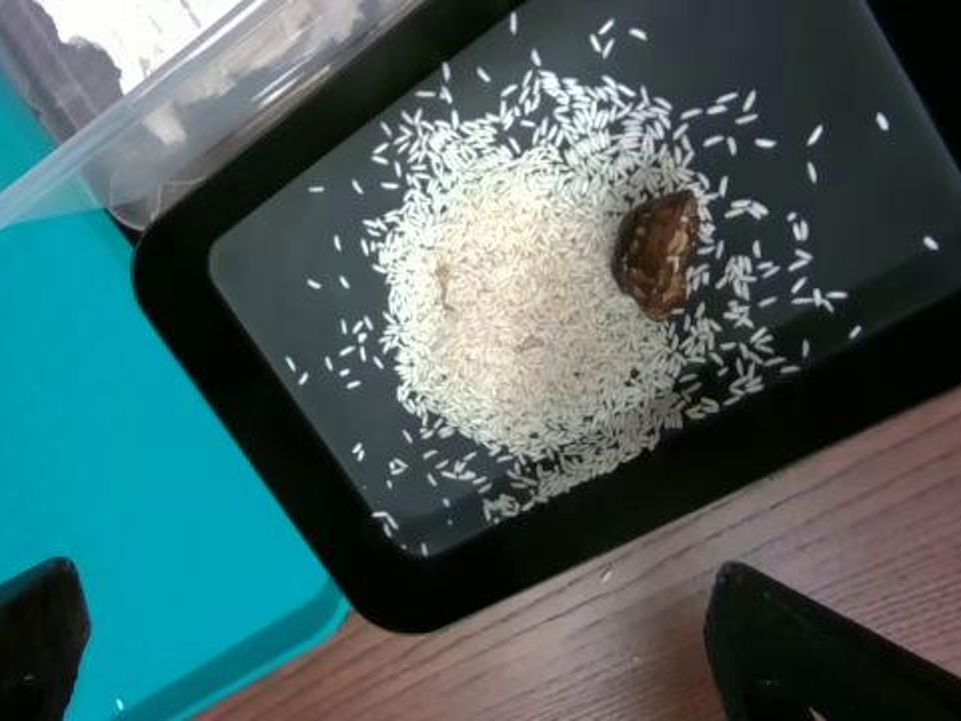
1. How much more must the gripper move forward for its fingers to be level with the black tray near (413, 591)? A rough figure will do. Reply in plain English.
The black tray near (413, 591): 138 millimeters.
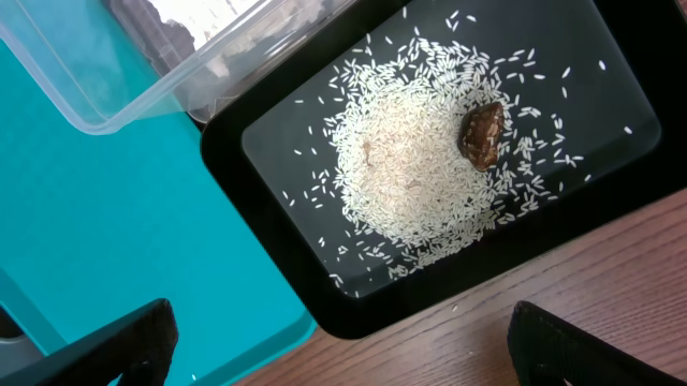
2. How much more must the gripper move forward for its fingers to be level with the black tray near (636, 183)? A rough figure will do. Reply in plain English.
The black tray near (636, 183): 127 millimeters.
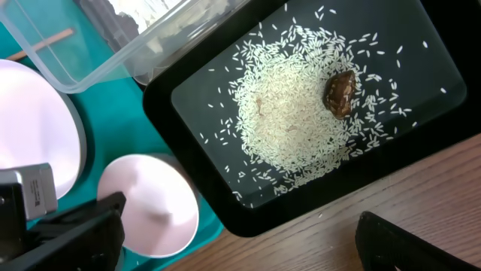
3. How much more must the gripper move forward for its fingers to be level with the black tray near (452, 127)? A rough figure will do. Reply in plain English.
The black tray near (452, 127): 124 millimeters.
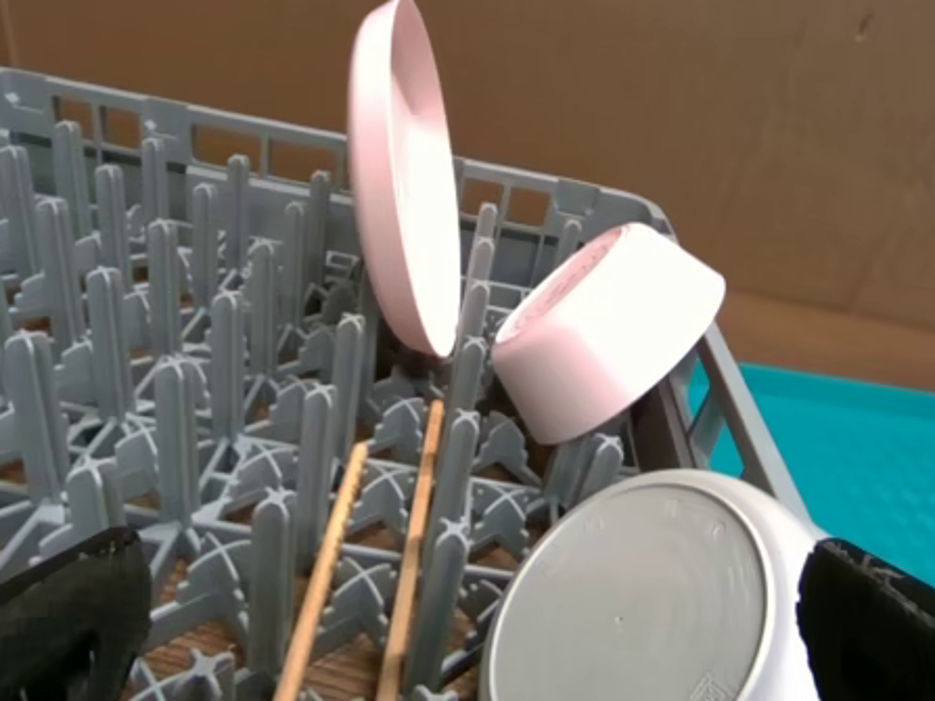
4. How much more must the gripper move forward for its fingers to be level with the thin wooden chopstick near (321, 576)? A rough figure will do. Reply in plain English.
The thin wooden chopstick near (321, 576): 116 millimeters.
